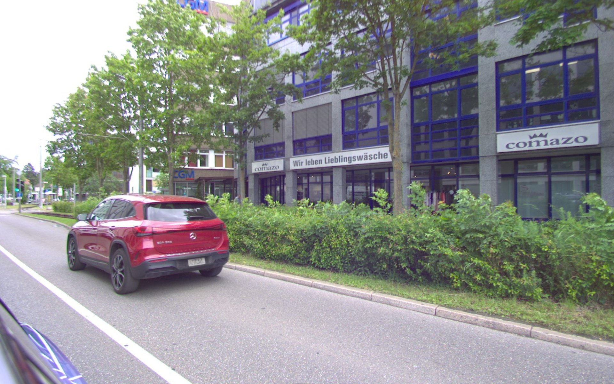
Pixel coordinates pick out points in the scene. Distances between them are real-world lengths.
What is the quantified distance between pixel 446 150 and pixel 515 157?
3.18 meters

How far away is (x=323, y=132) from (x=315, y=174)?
4249 millimetres

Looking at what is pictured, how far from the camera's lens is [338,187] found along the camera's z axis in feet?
58.7

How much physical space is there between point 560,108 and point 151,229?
1406cm

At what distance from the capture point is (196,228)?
170 inches

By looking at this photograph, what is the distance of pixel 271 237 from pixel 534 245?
471 cm

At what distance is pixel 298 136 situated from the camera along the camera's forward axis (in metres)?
19.9

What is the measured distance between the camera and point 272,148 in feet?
71.0

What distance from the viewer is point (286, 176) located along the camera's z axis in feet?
79.5

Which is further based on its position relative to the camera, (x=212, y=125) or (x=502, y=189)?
(x=212, y=125)

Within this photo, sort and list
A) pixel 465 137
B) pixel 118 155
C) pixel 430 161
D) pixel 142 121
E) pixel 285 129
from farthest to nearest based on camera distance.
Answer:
pixel 118 155, pixel 142 121, pixel 285 129, pixel 430 161, pixel 465 137

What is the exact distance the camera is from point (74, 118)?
37727mm

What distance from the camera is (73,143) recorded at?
3411 centimetres

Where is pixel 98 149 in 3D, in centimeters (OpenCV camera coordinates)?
(-1959, -387, 3066)

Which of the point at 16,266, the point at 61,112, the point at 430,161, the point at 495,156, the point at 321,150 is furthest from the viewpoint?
the point at 61,112

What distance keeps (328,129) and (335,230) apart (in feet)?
43.0

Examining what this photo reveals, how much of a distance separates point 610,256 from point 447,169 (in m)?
15.4

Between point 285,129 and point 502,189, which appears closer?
point 502,189

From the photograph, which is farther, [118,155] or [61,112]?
[61,112]

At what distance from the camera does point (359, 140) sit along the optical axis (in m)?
17.1

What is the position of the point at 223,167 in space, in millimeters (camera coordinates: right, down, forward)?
(-8277, -2367, 33411)

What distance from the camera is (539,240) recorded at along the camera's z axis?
13.6 feet

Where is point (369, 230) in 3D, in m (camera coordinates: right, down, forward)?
(1.15, 0.65, 5.46)
